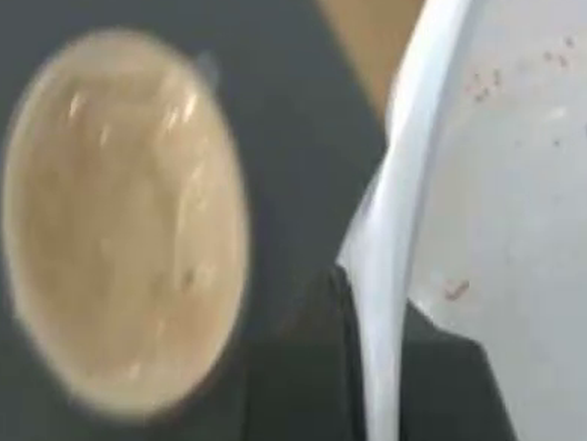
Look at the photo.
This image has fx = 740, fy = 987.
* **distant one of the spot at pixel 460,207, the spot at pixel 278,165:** The spot at pixel 278,165
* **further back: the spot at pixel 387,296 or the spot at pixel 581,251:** The spot at pixel 581,251
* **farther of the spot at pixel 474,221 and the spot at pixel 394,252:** The spot at pixel 474,221
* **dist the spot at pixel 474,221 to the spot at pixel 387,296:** 6.6 cm
